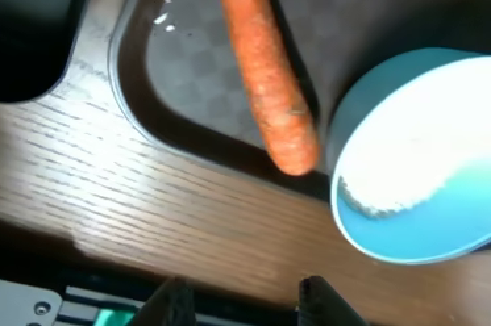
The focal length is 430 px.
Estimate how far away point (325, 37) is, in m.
0.211
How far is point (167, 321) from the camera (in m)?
0.073
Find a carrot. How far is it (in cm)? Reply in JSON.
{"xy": [278, 101], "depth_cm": 19.7}
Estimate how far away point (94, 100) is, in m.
0.214
